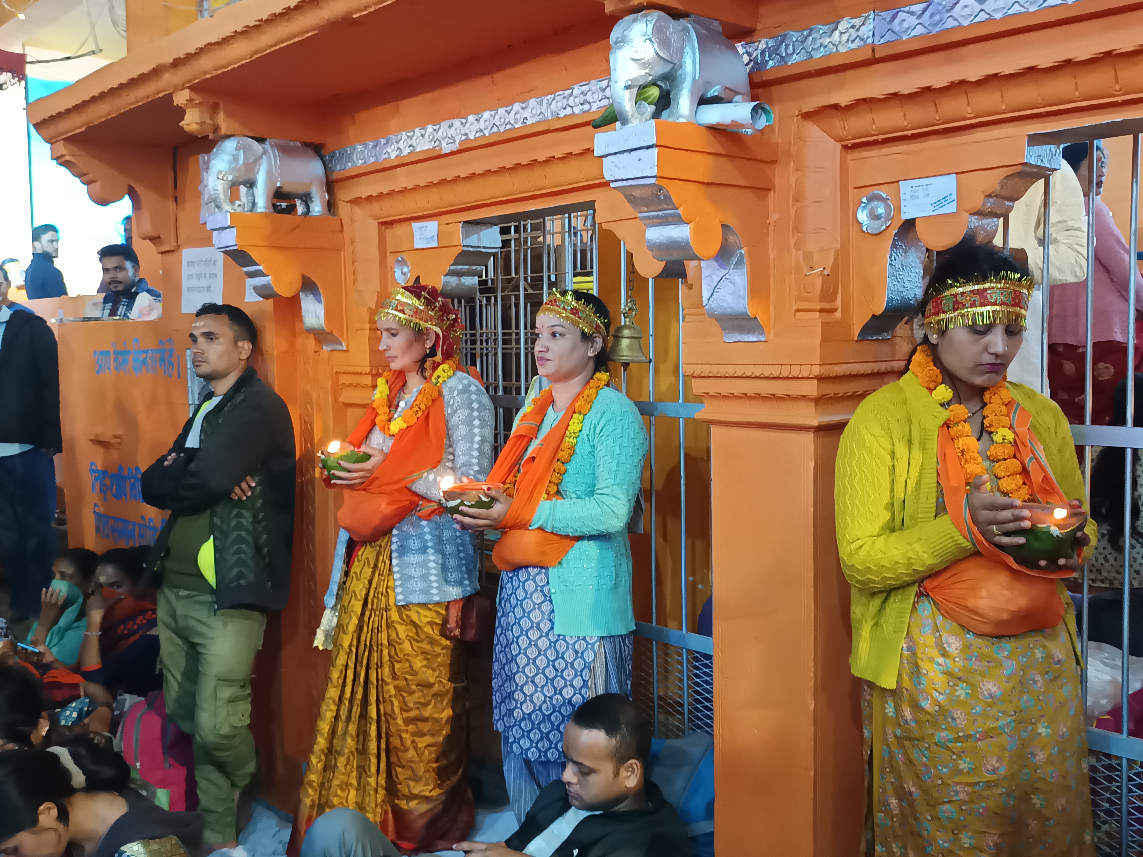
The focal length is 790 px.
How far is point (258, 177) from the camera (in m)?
2.43
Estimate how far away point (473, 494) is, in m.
2.08
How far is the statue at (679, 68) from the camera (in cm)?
157.3
